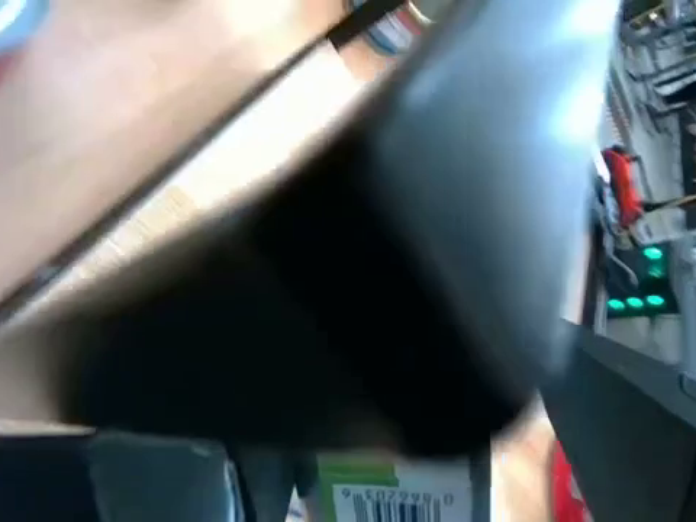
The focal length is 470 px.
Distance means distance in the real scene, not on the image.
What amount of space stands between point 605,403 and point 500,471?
22.9 centimetres

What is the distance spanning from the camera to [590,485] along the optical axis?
0.263 ft

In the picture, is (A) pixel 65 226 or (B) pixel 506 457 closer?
(A) pixel 65 226

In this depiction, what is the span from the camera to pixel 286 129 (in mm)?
198

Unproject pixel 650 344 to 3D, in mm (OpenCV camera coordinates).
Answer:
(1925, 530, 2883)

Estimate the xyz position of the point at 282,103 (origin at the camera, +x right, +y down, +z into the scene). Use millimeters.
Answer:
(-27, -66, 201)

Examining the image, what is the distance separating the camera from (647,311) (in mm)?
2927

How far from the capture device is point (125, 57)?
20.1 centimetres

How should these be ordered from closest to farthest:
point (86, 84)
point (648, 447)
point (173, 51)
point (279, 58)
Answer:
point (648, 447)
point (86, 84)
point (173, 51)
point (279, 58)

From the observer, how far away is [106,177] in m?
0.187

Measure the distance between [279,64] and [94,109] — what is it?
0.109 m

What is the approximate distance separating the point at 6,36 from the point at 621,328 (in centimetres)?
352.0

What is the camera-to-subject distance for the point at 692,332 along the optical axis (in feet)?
8.740

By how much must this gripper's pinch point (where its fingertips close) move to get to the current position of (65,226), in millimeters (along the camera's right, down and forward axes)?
(-117, -31, 65)

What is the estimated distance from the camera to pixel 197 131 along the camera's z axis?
0.721ft

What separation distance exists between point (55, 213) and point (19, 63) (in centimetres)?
5.5

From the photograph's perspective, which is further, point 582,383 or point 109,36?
point 109,36

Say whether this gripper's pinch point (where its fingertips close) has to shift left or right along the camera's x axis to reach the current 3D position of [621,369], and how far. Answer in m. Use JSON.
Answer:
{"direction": "right", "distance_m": 0.028}

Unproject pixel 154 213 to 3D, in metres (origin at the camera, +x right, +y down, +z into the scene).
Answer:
(-0.061, -0.015, 0.153)

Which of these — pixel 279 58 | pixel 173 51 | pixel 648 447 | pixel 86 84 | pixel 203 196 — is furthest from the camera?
pixel 279 58

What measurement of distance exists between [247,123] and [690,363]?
3.217 meters

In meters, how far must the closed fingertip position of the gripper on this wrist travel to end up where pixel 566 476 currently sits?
0.272

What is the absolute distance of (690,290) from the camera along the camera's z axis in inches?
110.25

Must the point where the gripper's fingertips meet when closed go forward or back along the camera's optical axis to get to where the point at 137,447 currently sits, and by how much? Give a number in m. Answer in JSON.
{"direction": "back", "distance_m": 0.066}

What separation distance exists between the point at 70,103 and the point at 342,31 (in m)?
0.121

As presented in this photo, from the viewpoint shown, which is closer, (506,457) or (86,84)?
(86,84)

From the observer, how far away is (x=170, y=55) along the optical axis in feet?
0.710
